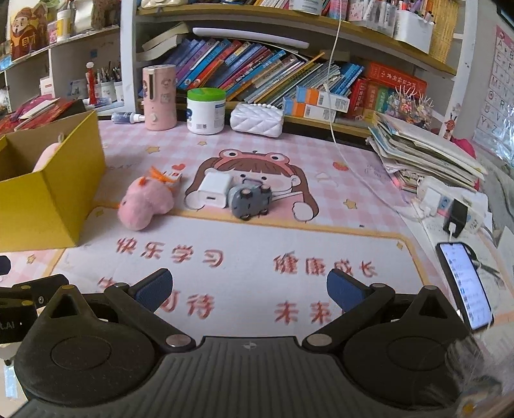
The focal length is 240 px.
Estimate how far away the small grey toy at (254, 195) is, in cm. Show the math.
True span ≈ 6.1 cm
Endpoints: (228, 204), (271, 191)
Apparent span = √((271 - 228)² + (204 - 191)²) = 45 px
Depth = focal length · true span / apparent span = 240 · 6.1 / 45 = 32.5 cm
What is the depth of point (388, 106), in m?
0.555
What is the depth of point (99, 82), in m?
0.688
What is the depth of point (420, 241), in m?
0.324
